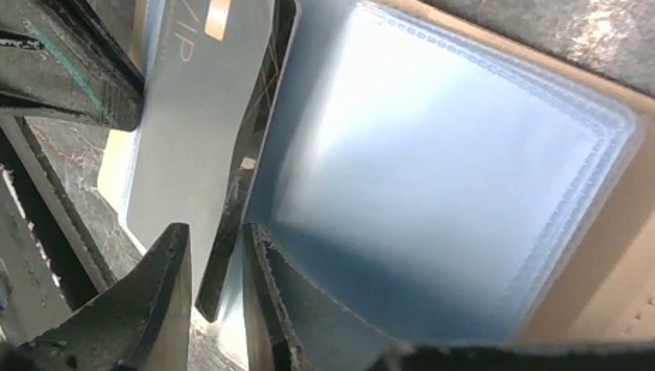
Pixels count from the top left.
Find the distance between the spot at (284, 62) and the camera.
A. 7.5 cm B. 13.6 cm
B
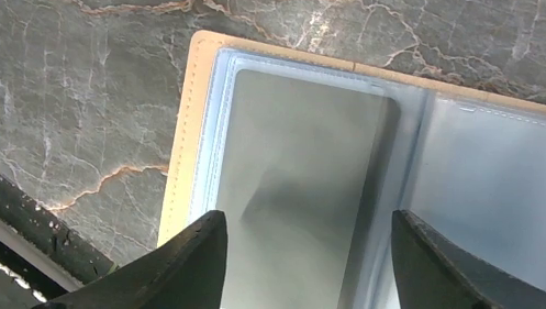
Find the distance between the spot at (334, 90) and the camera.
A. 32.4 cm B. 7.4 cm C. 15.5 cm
C
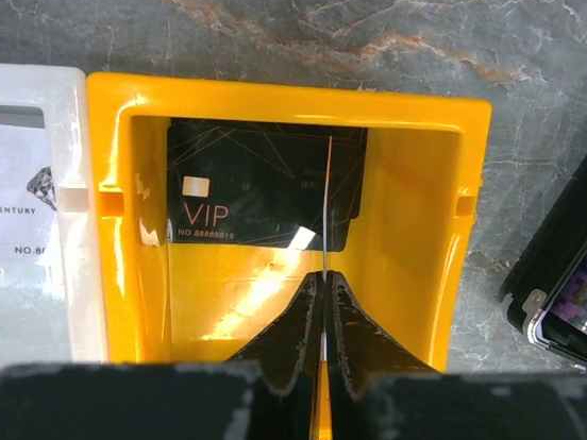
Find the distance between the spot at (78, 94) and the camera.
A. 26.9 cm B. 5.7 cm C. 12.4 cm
C
